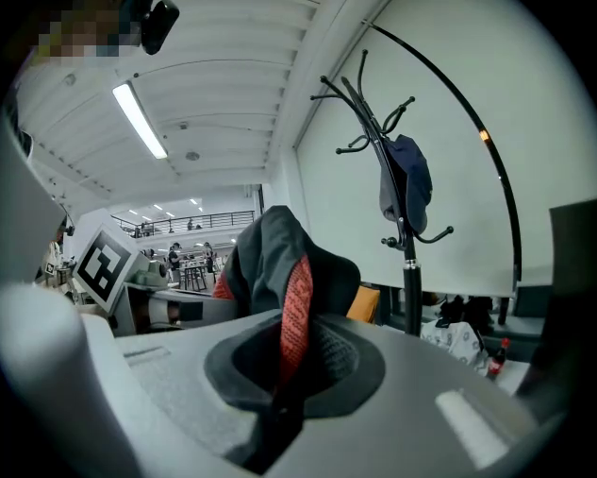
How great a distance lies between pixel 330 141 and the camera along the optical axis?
3.842 feet

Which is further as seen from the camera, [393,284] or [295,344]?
[393,284]

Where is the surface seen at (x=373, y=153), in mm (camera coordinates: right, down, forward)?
(482, -553, 782)

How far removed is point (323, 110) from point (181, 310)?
1.771 meters

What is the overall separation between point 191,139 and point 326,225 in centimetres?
229.5

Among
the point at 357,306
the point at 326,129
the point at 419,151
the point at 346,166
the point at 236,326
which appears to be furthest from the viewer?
the point at 326,129

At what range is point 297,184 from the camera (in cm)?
185.6

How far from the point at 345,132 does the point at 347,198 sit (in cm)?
55.3

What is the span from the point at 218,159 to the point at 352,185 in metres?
2.431

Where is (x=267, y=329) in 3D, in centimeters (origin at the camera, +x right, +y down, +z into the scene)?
(-1.9, 5.4, 7.6)

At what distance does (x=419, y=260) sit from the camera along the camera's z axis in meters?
0.599

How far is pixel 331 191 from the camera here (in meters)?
1.288

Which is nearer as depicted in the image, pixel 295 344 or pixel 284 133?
pixel 295 344

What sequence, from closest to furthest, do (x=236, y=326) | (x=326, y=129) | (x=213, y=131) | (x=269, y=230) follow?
(x=236, y=326) → (x=269, y=230) → (x=326, y=129) → (x=213, y=131)

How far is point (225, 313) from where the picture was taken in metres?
0.132

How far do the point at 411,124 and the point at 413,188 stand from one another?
61.8 centimetres

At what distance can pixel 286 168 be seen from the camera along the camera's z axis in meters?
1.866

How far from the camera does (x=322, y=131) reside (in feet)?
4.154

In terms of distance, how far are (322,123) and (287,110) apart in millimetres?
474

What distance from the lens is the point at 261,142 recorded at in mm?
2068

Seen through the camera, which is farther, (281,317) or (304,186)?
(304,186)

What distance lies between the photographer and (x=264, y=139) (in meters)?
2.021

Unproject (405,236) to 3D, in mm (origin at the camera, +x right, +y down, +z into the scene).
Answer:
(278, -6, 322)
